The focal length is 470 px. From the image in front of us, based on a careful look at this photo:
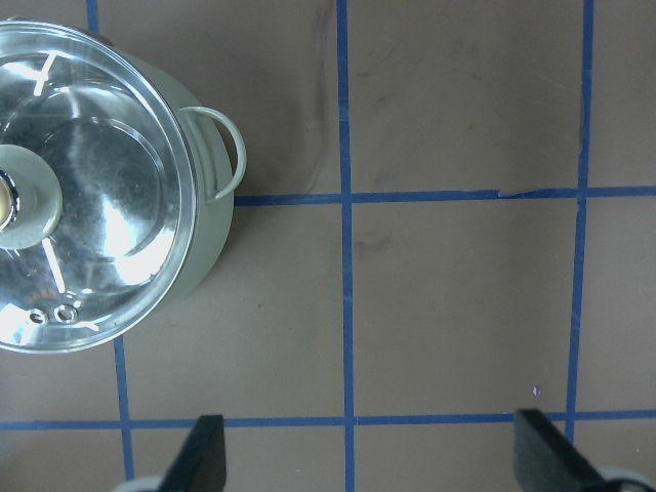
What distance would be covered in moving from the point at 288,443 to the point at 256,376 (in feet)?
0.274

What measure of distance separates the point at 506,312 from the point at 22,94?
48.8 centimetres

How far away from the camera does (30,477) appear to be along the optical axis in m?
0.527

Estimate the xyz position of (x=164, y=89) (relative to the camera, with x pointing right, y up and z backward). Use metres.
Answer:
(-0.124, 0.112, -0.345)

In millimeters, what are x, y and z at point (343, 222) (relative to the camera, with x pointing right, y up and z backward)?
(10, 20, -483)

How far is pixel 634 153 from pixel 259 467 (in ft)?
1.679

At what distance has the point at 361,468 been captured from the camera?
20.50 inches

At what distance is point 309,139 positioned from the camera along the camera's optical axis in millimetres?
472

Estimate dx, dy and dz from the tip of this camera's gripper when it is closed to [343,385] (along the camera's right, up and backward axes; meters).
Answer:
(0.000, -0.093, -0.348)

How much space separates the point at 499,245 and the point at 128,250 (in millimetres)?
356

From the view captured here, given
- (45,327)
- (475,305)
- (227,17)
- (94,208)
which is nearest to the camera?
(45,327)

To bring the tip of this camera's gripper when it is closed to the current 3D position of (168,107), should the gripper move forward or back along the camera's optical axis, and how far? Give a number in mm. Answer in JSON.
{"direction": "forward", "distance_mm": 177}

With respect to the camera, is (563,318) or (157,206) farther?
(563,318)

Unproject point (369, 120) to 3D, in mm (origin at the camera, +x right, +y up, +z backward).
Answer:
(35, 121, -468)

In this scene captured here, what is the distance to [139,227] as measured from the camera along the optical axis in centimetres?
41.8

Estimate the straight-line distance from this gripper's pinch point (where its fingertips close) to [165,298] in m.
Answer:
0.240

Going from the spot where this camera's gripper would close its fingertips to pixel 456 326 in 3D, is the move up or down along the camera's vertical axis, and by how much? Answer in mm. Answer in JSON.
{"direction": "down", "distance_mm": 28}

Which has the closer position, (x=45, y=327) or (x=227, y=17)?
(x=45, y=327)

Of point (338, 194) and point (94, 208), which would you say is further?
point (338, 194)

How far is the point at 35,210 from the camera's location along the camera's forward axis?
0.306 meters

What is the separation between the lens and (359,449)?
0.517m

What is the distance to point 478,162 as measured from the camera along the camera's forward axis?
47.2cm

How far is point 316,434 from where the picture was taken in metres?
0.516

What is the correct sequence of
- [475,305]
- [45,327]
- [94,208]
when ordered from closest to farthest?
1. [45,327]
2. [94,208]
3. [475,305]

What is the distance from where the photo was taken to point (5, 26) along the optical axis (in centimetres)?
33.1

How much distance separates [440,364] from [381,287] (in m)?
0.105

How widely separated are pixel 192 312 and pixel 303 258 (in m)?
0.131
